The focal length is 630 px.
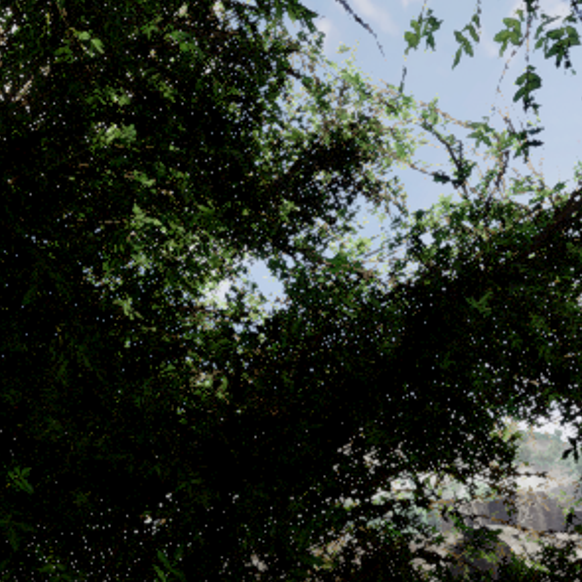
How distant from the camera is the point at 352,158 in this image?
7.08m

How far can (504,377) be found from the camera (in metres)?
3.44

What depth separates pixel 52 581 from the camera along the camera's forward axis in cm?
161

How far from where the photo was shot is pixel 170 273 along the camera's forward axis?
7.56ft

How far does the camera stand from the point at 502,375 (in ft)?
11.0

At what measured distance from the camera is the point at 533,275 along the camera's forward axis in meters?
2.14

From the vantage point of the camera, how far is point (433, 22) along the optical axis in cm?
192

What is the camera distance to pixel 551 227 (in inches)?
111

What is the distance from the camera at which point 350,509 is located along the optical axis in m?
2.58
